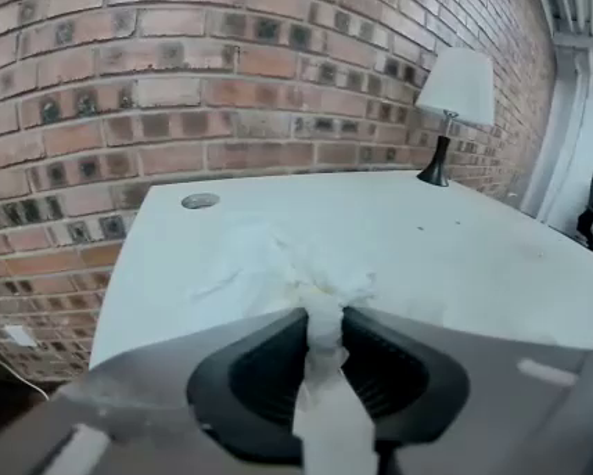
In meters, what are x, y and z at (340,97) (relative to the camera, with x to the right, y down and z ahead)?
(0.095, -0.316, 0.403)

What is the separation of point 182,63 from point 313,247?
0.372 m

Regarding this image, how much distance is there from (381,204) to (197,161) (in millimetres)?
359

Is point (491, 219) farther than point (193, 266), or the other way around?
point (491, 219)

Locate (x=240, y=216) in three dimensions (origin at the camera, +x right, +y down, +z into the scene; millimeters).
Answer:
(-79, -28, 291)

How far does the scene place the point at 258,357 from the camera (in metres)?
0.075

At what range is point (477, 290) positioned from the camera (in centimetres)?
18.7

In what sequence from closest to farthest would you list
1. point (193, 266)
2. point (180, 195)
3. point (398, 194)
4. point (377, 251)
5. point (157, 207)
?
1. point (193, 266)
2. point (377, 251)
3. point (157, 207)
4. point (180, 195)
5. point (398, 194)

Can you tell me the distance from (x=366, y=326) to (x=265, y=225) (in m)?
0.211

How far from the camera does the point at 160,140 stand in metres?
0.323

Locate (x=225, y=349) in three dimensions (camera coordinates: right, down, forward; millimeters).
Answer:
(-26, 41, 72)

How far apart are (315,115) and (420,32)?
0.428m

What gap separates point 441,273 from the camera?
213 mm

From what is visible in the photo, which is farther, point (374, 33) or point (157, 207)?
point (374, 33)

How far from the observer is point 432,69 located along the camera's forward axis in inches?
14.24

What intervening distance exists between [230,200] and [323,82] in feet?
1.039

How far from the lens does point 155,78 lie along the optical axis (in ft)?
0.857

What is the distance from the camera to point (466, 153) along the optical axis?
0.728 meters

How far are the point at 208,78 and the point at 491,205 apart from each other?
0.702 m

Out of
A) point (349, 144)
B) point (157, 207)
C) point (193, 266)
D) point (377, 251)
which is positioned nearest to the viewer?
point (193, 266)

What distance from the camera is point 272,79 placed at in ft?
1.098

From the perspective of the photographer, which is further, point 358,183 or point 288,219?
point 358,183

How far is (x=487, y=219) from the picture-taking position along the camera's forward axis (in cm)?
33.5
